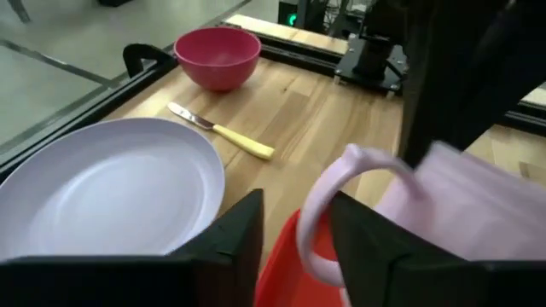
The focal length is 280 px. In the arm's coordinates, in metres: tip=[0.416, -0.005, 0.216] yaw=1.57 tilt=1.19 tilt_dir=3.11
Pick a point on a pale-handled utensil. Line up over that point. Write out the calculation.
Pale-handled utensil: at (257, 148)
Where the gripper would land: (300, 204)
Error right in the image ~ -0.022 m
Error up in the image ~ 0.240 m
Image right, in the arm's axes = (cos(yaw), sin(yaw)) = (cos(1.57), sin(1.57)) = (0.001, 1.000)
Image up, in the arm's axes = (-sin(yaw), cos(yaw)) = (-1.000, 0.001)
Move = error right * image right + error up * image up = -0.022 * (0.001, 1.000) + 0.240 * (-1.000, 0.001) = (-0.240, -0.022) m
Target = tip + move = (0.416, -0.005) + (-0.240, -0.022) = (0.176, -0.027) m
Length of the move = sqrt((-0.240)**2 + (-0.022)**2) = 0.241 m
Already lined up (within 0.02 m)? 0.241 >= 0.02, so no
